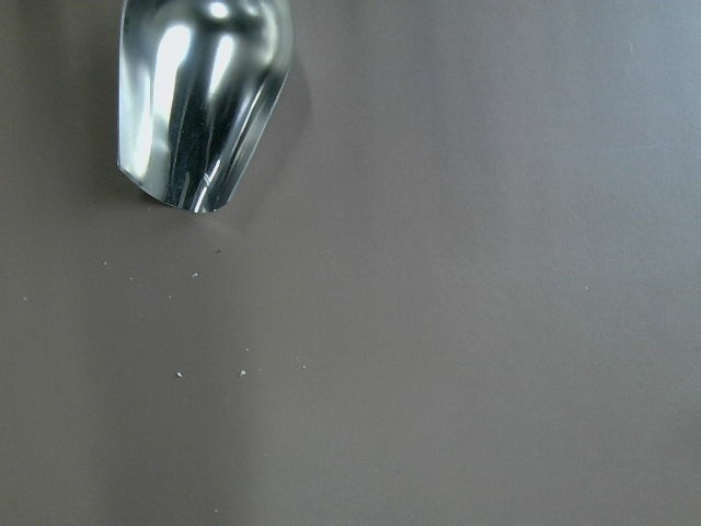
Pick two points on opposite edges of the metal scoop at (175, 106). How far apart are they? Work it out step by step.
Real size ≈ 8.9 cm
Opposite edges: (117, 106), (275, 106)
Apparent size = 275 − 117 = 158 px
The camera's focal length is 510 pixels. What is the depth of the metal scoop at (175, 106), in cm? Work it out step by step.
Depth = focal length × real size / apparent size = 510 × 8.9 / 158 = 28.7 cm
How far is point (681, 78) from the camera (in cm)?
32.2
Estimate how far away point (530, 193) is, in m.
0.320
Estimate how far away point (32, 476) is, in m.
0.314
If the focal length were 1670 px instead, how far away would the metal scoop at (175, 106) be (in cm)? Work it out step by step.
Depth = focal length × real size / apparent size = 1670 × 8.9 / 158 = 94.1 cm
